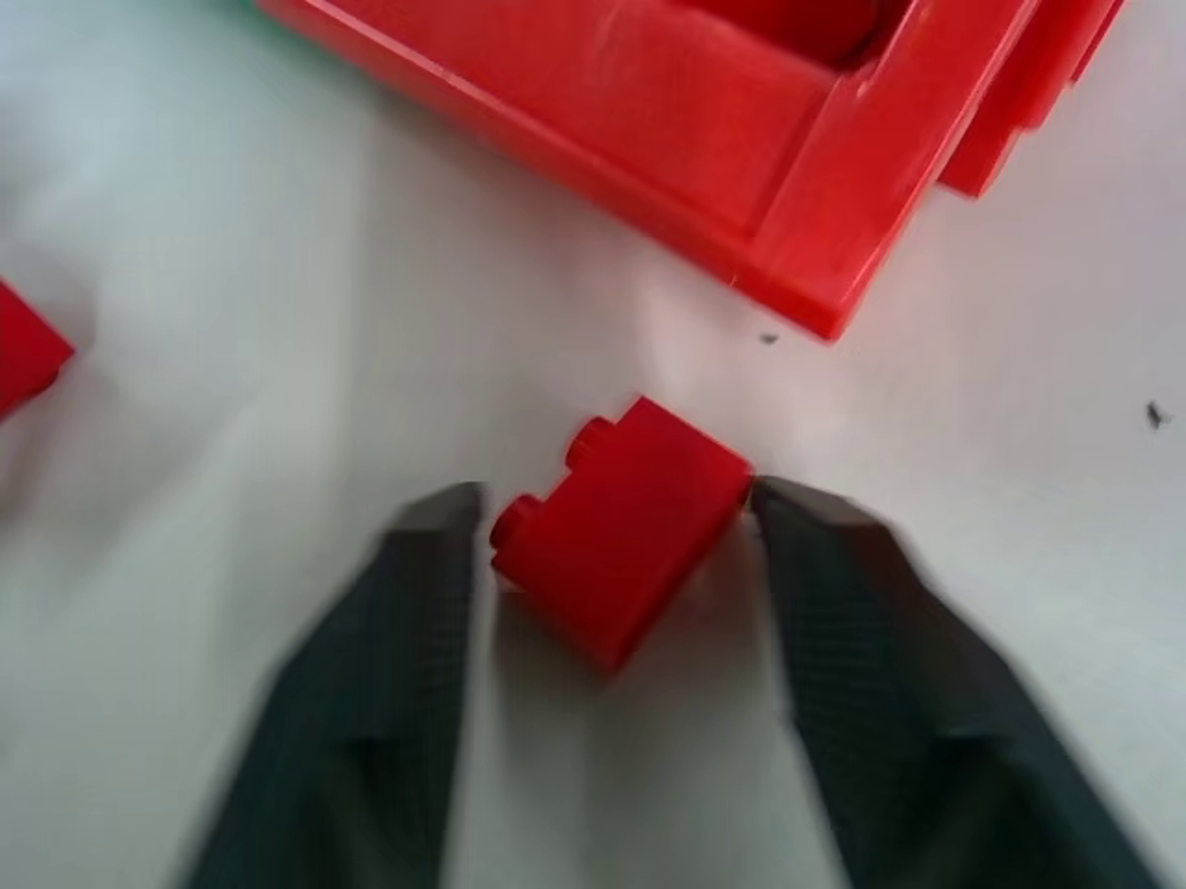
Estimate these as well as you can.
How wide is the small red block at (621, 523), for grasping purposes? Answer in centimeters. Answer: 2.2
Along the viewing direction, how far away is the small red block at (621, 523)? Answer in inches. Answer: 3.9
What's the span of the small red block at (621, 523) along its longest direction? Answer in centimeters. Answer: 3.5
